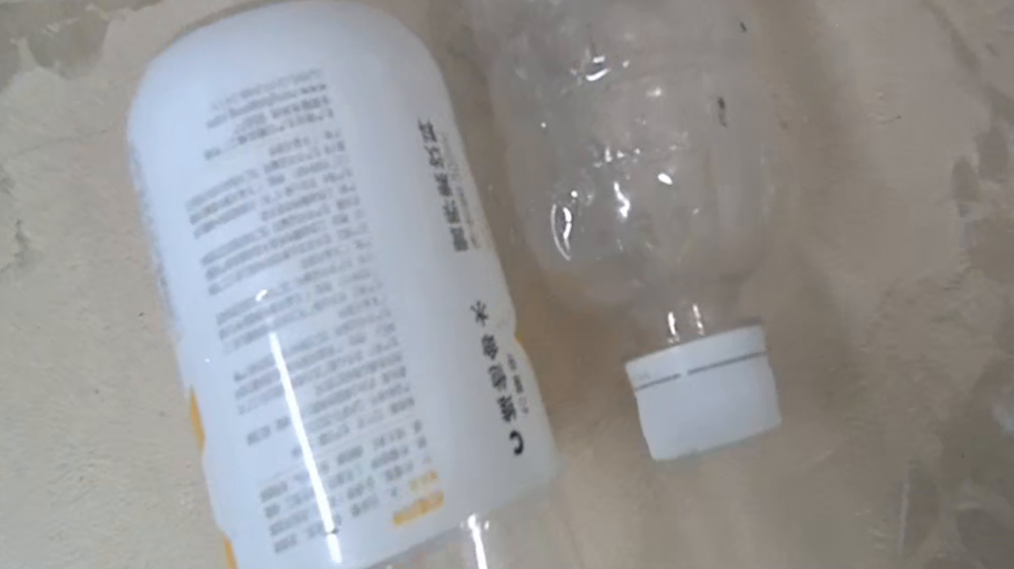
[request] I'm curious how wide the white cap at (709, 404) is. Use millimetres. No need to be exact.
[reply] Approx. 29 mm.
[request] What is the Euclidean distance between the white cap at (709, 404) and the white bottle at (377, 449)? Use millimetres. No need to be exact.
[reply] Approx. 66 mm.
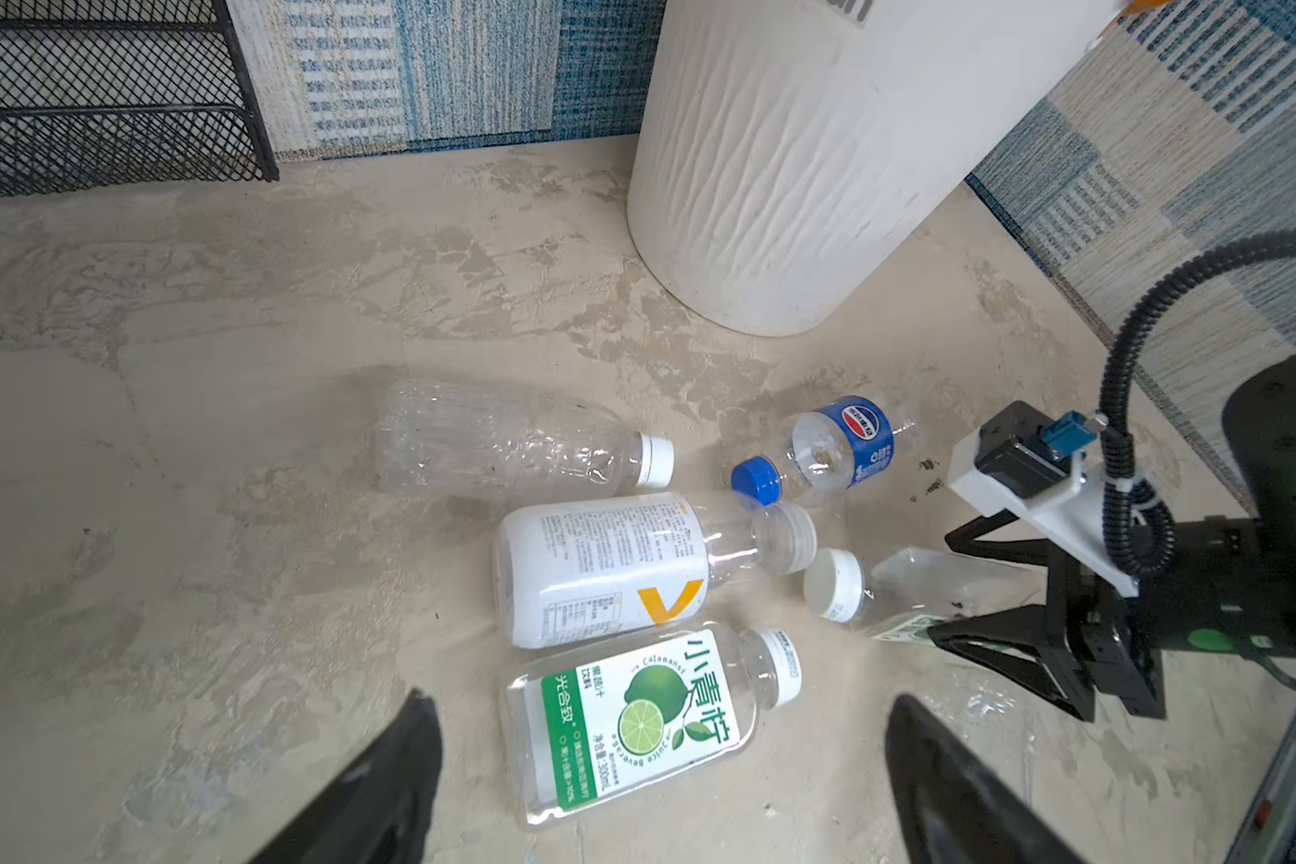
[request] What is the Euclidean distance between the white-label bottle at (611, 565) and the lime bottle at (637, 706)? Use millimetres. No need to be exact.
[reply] Approx. 66 mm.
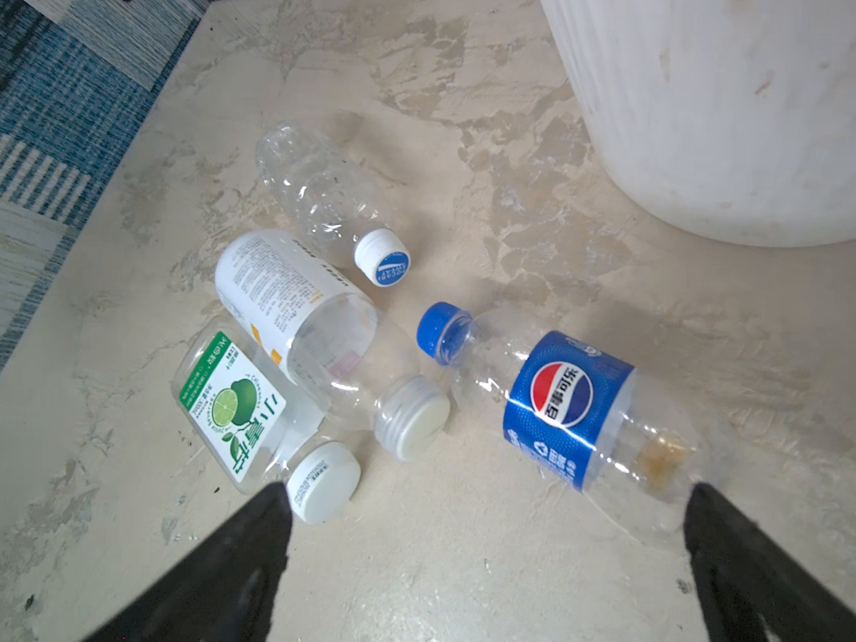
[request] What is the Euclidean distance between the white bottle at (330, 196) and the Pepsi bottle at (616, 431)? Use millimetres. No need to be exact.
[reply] Approx. 221 mm.
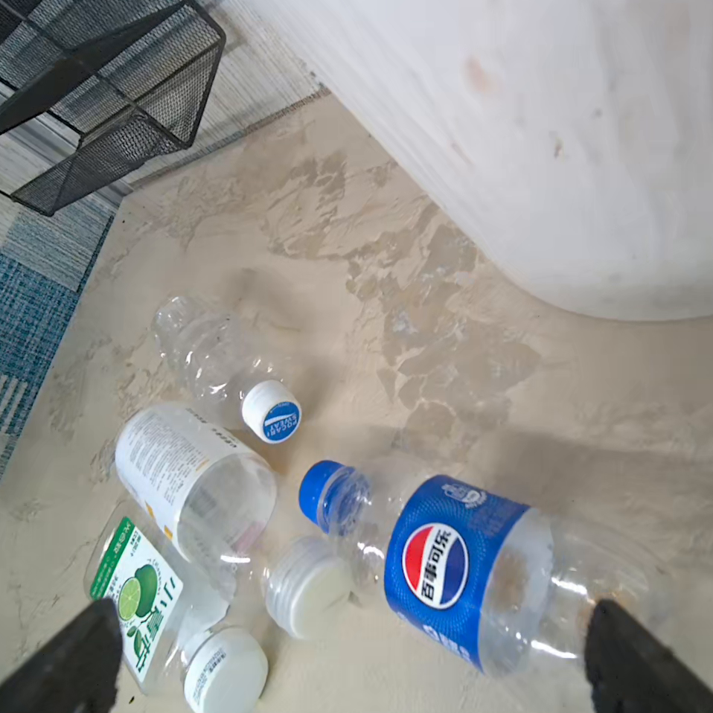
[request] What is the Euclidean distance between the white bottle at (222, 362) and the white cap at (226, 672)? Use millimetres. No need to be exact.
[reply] Approx. 160 mm.
